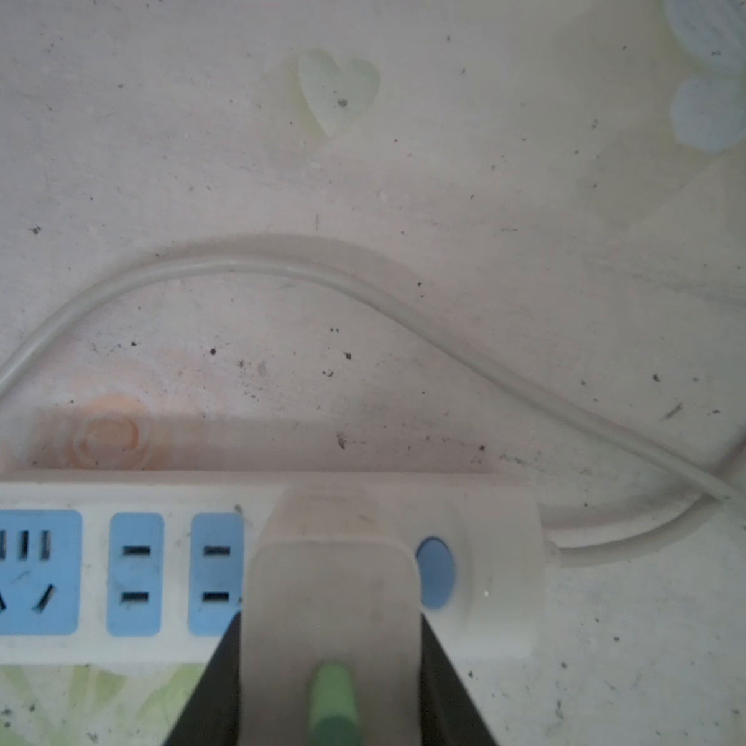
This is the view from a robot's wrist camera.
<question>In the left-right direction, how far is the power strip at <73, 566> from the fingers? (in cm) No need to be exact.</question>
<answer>8 left</answer>
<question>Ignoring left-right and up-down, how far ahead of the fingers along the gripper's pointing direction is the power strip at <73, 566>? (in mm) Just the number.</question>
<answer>30</answer>
